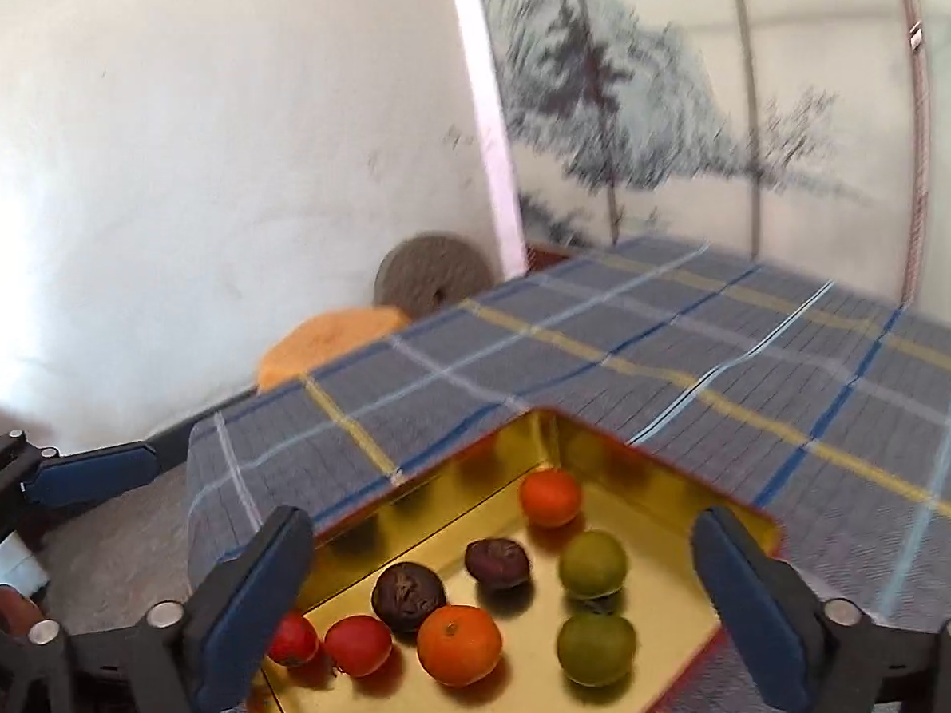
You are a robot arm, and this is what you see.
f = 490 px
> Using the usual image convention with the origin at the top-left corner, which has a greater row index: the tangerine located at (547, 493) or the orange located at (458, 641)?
The orange
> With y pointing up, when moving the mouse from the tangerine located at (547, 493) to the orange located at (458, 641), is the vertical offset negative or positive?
Negative
